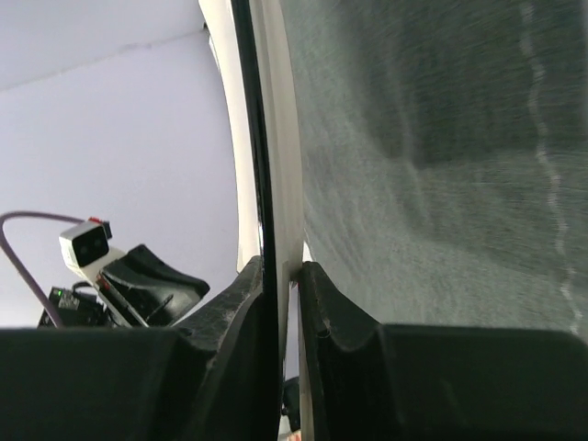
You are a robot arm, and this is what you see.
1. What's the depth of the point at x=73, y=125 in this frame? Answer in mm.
783 millimeters
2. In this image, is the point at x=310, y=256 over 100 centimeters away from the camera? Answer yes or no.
no
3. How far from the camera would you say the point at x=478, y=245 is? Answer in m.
0.216 meters
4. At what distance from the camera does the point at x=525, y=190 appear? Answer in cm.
17.0 centimeters
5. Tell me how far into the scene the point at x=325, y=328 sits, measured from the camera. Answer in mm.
74 millimeters
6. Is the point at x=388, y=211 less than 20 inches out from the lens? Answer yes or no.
yes
